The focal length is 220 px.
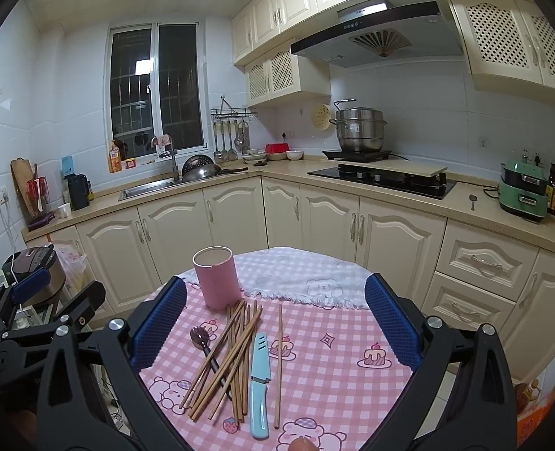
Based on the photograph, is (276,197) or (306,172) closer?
(306,172)

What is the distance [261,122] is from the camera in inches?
79.71

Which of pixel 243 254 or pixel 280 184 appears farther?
pixel 280 184

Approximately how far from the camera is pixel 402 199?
753mm

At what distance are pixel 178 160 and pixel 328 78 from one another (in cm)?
139.4

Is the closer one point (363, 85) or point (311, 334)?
point (311, 334)

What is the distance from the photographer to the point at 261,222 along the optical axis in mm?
1661

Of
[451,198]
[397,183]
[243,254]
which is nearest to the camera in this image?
[243,254]

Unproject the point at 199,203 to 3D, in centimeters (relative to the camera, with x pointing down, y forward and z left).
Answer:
(-13.3, 134.1, 48.8)

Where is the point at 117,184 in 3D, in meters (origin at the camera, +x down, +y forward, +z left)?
(-0.313, 1.439, 1.285)

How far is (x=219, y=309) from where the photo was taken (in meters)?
0.427

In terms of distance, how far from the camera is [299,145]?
194.9 centimetres

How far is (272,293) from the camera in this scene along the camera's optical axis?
1.520 feet

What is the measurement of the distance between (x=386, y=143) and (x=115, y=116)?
2083 millimetres

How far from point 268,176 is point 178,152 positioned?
888 mm

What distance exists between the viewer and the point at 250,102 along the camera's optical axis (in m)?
1.826

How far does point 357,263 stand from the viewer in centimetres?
104.5

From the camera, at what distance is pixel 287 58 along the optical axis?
1.273 metres

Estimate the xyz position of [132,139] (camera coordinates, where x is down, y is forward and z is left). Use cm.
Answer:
(-69.9, 147.1, 121.3)

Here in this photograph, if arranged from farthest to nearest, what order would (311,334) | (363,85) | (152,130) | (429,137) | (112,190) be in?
(152,130), (112,190), (363,85), (429,137), (311,334)

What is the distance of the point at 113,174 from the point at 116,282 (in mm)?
865

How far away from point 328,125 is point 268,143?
0.755m

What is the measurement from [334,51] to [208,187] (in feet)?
3.818
